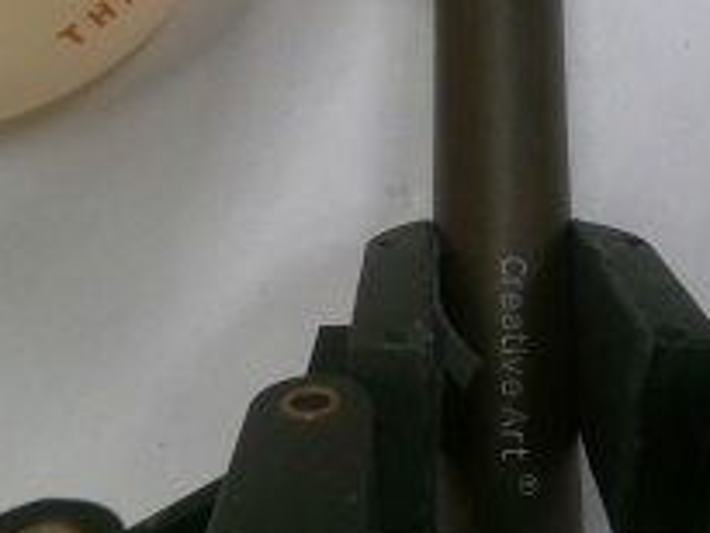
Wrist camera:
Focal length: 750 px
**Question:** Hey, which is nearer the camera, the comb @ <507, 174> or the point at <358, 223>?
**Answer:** The comb @ <507, 174>

